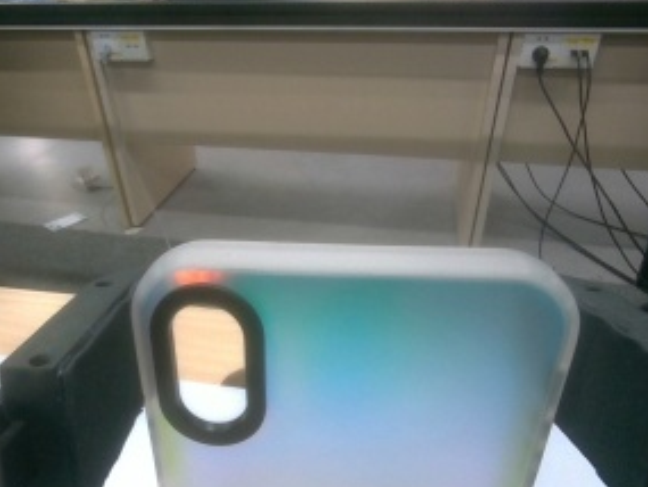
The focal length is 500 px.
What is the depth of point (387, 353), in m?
0.080
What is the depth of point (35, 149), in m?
2.509
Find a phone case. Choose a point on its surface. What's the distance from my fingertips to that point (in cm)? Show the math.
Where the fingertips would meet: at (332, 291), depth ≈ 11.2 cm
Phone case: at (408, 340), depth ≈ 7.9 cm
Forward = object depth − fingertip depth = 7.9 − 11.2 = -3.3 cm
Right of the fingertips ≈ 0.9 cm
Down from the fingertips ≈ 0.6 cm
Straight-line distance = √(forward² + right² + down²) = √((-3.3)² + 0.9² + 0.6²) = 3.5 cm
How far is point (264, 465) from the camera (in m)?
0.089
